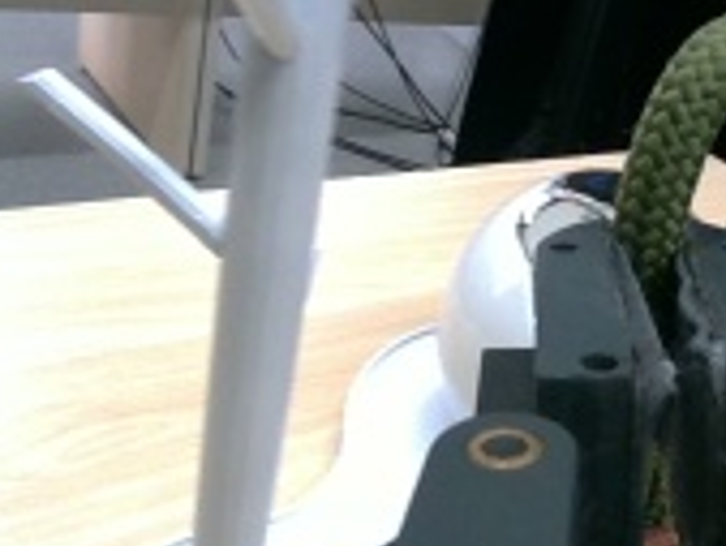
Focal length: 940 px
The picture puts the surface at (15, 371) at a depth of 38.1 cm.
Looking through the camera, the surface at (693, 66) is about 10.1 cm away.
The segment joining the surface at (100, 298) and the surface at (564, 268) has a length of 34.7 cm.
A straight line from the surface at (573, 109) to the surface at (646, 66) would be 13.7 cm long.
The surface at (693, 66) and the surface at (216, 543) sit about 20.0 cm from each other.
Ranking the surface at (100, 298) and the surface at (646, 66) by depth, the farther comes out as the surface at (646, 66).
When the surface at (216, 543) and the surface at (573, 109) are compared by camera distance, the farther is the surface at (573, 109).
